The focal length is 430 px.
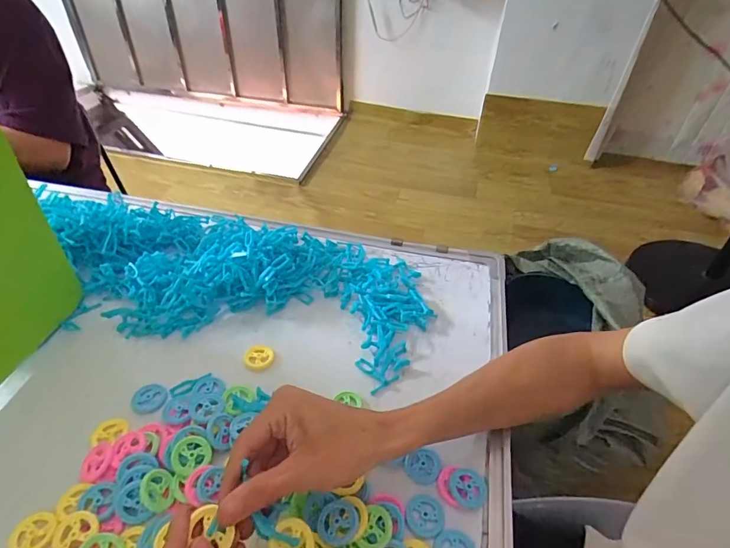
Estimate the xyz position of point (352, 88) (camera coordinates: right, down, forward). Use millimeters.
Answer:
(-64, -931, 2148)

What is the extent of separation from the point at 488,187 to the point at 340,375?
1395mm

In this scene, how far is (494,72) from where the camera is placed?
173.0cm

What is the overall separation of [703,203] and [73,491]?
1.951 metres

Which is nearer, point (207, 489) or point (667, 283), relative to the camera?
point (207, 489)

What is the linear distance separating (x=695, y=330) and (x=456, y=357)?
202 millimetres

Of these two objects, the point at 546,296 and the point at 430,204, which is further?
the point at 430,204

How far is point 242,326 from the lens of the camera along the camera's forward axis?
0.476 m

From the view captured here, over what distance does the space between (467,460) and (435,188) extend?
1361 mm

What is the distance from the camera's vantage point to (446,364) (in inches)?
17.32

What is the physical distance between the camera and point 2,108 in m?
0.737

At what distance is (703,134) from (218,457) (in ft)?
6.926

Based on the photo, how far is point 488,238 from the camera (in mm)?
1484

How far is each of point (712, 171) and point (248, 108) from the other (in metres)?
1.958

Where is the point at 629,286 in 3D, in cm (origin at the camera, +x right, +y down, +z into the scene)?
(48.9, 2.2, 79.2)

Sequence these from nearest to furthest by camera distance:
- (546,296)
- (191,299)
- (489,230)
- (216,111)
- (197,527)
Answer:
(197,527)
(191,299)
(546,296)
(489,230)
(216,111)

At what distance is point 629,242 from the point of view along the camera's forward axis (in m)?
1.465

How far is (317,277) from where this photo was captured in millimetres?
521

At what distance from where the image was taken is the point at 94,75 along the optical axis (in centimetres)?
228.3

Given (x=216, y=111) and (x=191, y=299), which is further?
(x=216, y=111)

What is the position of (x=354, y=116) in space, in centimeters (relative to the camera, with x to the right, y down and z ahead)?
(-5.1, -78.5, 212.9)

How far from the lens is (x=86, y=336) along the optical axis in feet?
1.472

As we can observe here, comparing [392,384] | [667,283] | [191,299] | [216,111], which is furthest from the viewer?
[216,111]
